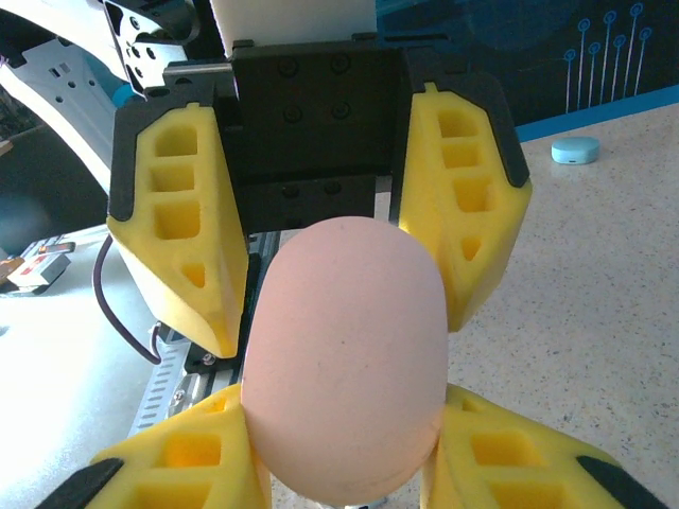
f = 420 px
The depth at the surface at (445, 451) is 64 millimetres.
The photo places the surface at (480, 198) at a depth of 107 millimetres.
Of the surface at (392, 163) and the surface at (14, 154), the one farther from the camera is the surface at (14, 154).
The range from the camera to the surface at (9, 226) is 1886 millimetres.
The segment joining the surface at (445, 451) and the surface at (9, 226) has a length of 2392 millimetres.
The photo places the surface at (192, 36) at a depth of 208 millimetres.
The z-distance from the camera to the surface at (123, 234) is 95 millimetres.
